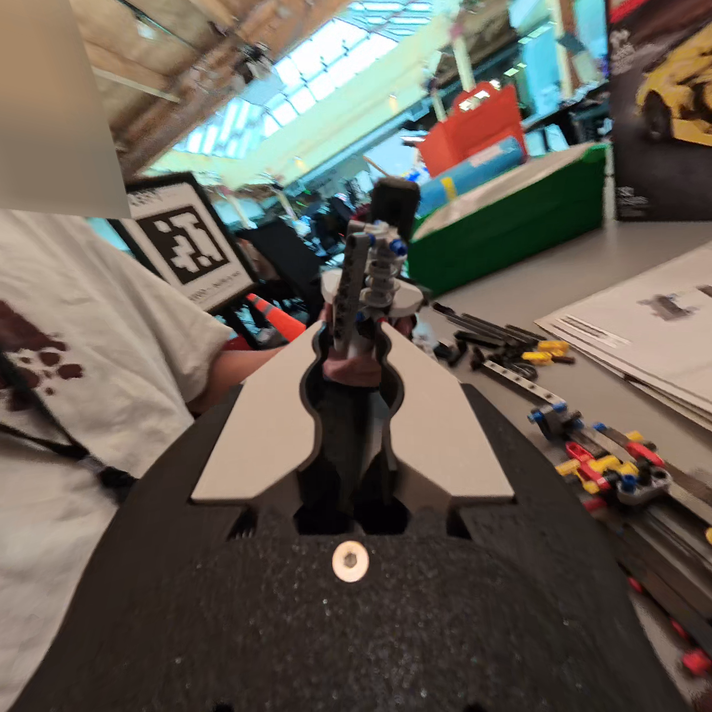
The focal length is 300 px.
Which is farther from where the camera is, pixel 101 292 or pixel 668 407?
pixel 101 292

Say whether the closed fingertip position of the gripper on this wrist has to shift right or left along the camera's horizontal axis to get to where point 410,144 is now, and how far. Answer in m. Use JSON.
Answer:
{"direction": "right", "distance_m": 0.608}

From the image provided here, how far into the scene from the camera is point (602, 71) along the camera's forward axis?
8.134 feet

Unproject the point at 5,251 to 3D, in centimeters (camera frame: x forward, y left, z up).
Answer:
(22.9, 26.9, 8.0)

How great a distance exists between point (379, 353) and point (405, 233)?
0.653 feet

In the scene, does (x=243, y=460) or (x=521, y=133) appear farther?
(x=521, y=133)

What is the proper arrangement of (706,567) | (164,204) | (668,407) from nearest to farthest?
(706,567), (668,407), (164,204)

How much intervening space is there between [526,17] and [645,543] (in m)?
7.453

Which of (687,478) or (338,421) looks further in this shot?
(338,421)

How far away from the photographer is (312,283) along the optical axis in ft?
4.660

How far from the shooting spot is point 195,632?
0.042m

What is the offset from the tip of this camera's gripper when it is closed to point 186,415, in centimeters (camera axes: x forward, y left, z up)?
(17.4, 18.4, -8.1)

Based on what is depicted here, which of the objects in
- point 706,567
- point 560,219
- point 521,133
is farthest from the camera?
point 521,133

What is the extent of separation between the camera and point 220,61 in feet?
12.732

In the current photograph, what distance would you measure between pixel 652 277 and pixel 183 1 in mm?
5195

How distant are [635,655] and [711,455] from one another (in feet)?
0.611

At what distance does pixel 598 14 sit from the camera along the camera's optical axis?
401.3cm

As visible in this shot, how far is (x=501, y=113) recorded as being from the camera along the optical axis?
111.6cm

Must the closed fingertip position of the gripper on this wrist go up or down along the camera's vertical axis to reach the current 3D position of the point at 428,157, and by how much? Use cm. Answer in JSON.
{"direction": "up", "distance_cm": 90.9}

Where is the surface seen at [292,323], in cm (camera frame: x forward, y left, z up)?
(259.8, 55.0, 28.2)

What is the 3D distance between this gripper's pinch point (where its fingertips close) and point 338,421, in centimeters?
17.5

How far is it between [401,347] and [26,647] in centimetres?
24.5

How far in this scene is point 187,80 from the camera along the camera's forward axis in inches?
155.36

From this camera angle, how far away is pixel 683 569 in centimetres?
12.9

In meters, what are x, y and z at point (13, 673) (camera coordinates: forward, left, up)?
(0.147, 0.168, -0.156)

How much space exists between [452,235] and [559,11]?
551.7 centimetres

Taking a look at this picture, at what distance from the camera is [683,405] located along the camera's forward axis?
181mm
